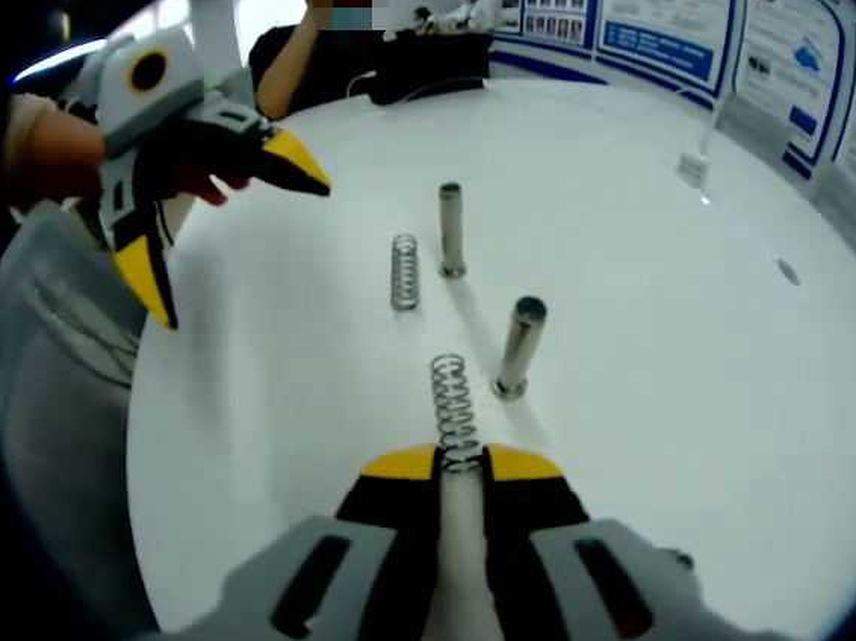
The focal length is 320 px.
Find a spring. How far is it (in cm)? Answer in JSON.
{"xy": [460, 443], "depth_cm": 12.6}
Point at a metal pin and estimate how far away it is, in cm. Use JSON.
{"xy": [449, 194], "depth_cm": 14.9}
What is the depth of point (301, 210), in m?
0.244
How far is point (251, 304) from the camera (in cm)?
17.5
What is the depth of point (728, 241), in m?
0.232
